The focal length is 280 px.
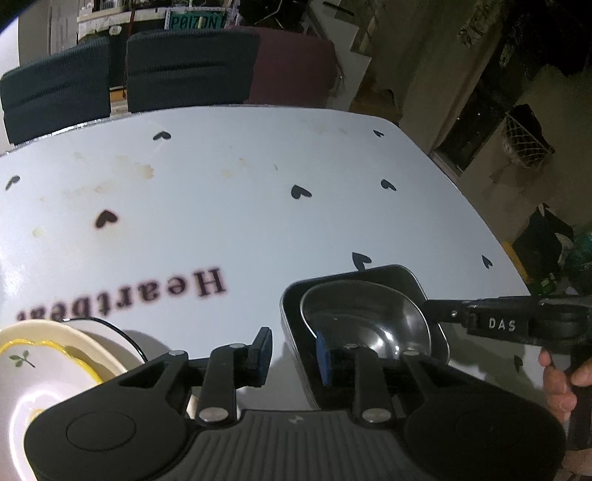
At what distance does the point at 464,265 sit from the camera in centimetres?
33.6

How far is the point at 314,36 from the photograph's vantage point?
1.354 m

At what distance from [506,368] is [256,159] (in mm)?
418

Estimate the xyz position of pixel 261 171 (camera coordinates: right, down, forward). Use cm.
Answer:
(-4.4, -12.3, 32.5)

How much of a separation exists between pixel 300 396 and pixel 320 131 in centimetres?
41.0

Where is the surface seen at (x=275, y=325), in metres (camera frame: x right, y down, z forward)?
(-0.018, 0.045, 0.222)

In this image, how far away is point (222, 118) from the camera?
38.1cm

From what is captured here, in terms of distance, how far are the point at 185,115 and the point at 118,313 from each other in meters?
0.335

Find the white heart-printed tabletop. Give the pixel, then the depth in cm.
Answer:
(229, 192), 29.1 cm

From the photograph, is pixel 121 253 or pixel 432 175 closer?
pixel 121 253

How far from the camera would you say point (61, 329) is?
113 millimetres

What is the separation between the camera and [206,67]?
0.575 m

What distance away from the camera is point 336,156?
0.392 metres

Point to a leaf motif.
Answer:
(23,357)

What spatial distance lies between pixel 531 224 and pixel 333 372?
182.1 cm

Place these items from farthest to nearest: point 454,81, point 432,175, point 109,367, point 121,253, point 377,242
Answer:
point 454,81 > point 432,175 > point 377,242 > point 121,253 > point 109,367

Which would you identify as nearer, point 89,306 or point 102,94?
point 89,306

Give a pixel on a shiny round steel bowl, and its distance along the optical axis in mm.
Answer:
[366, 325], 183 mm

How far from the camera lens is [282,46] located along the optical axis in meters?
1.249

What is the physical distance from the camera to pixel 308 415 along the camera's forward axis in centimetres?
6.1
